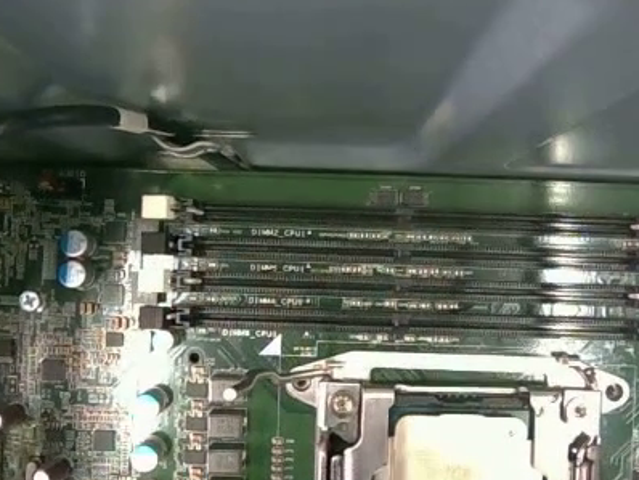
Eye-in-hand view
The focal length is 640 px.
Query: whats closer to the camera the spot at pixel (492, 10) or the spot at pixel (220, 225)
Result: spot at pixel (492, 10)
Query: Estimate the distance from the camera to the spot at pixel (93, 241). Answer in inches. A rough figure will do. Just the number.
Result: 8
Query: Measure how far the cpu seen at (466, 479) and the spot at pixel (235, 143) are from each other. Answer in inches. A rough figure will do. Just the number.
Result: 5
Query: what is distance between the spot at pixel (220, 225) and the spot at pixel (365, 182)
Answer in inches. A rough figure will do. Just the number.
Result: 2
